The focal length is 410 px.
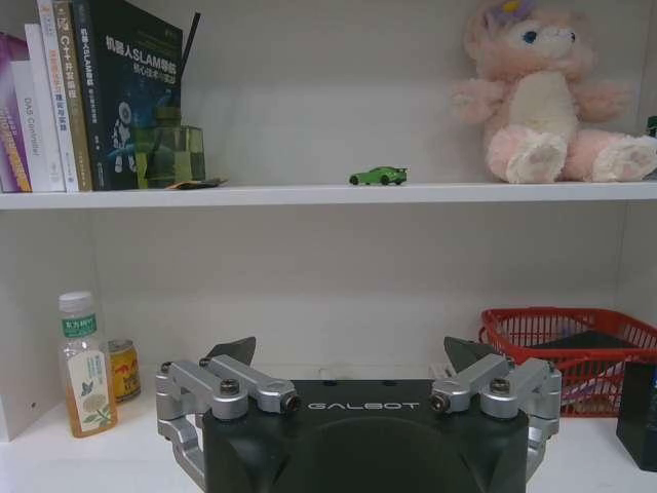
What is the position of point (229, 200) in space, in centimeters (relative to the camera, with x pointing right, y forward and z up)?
(-12.0, 48.3, 6.1)

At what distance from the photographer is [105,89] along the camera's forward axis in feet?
1.72

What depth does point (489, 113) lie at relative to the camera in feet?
1.88

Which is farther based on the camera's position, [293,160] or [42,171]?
[293,160]

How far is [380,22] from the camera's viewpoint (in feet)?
2.13

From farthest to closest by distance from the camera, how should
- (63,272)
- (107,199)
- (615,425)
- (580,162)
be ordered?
(63,272) → (615,425) → (580,162) → (107,199)

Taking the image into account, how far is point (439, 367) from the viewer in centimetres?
71.2

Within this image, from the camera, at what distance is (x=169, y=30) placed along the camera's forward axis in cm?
63.7

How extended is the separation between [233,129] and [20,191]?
324 mm

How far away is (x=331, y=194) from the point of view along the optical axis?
47.4cm

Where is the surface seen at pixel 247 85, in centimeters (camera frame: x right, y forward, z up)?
(-13.8, 68.0, 28.1)

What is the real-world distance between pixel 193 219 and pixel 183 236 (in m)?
0.04

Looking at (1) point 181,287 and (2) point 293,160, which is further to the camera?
(1) point 181,287

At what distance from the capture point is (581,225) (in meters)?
0.70

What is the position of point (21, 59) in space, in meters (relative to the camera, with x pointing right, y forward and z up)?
(-0.406, 0.529, 0.254)

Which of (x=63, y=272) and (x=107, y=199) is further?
(x=63, y=272)

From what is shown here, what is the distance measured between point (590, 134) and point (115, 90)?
2.102ft

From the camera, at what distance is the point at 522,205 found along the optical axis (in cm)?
69.7

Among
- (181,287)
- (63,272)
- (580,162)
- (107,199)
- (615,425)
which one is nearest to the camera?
(107,199)

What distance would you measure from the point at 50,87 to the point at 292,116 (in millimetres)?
341

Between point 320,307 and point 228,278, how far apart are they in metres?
0.18

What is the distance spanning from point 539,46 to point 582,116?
118 millimetres

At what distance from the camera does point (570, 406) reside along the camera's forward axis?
0.59 m
